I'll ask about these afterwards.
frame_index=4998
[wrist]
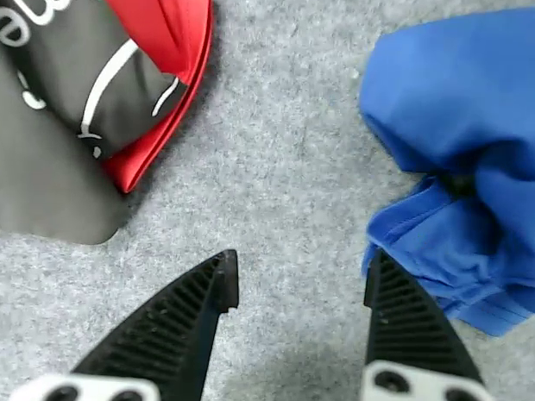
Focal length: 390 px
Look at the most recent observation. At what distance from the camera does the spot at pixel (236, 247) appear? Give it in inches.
8.9

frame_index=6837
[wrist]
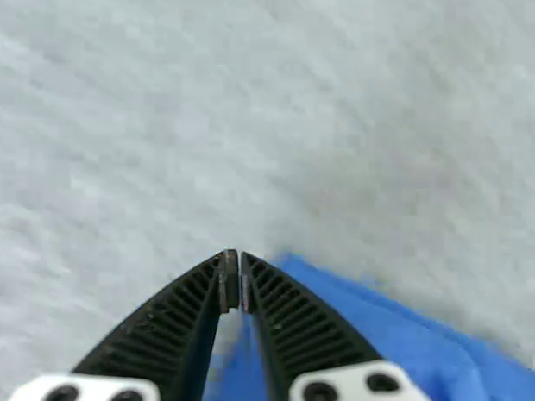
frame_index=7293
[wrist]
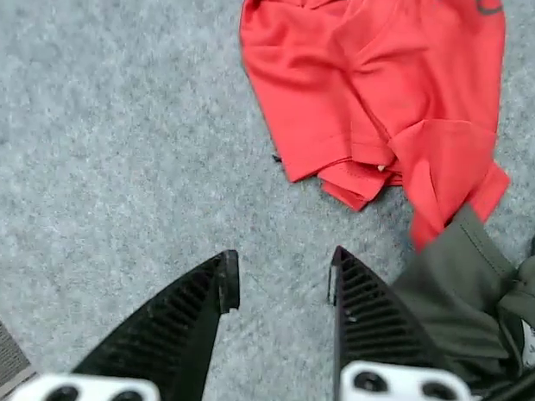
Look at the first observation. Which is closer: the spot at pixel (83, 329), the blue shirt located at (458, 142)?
blue shirt located at (458, 142)

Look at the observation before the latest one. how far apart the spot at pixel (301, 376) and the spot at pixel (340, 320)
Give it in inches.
0.9

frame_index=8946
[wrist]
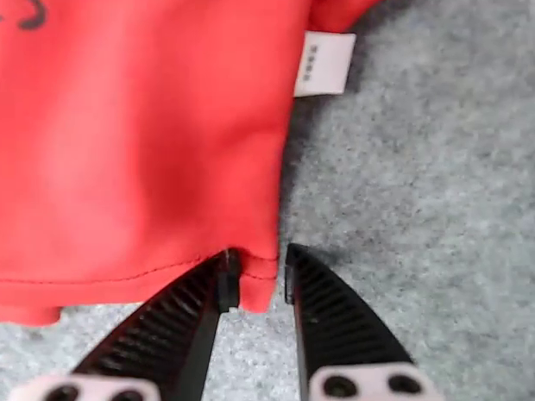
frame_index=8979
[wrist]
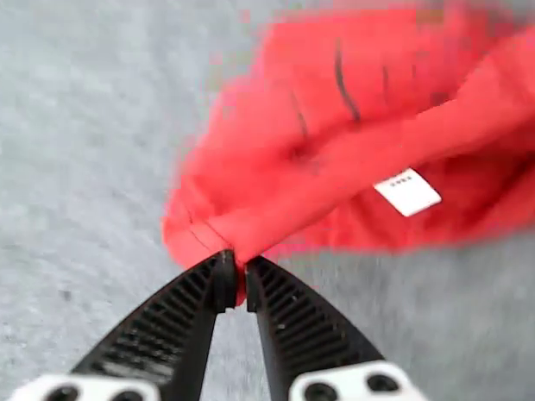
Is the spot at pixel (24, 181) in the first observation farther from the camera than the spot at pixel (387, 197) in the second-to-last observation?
yes

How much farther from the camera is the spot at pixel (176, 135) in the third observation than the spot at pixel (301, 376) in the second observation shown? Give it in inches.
7.7

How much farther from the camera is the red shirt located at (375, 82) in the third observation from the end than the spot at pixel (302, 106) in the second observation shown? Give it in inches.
2.9

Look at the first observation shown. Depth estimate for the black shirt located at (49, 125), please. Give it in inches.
6.5

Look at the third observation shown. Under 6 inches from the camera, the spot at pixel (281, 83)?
no

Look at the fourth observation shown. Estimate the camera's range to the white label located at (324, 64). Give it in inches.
3.5

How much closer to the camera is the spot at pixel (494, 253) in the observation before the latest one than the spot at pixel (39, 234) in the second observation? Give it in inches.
2.5

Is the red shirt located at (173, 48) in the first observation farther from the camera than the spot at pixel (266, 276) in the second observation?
yes

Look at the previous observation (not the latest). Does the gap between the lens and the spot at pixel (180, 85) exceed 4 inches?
no

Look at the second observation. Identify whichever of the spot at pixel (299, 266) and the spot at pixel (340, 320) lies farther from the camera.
spot at pixel (299, 266)

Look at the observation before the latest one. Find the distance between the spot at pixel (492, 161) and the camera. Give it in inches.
3.9

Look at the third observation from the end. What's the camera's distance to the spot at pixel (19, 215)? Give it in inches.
10.7

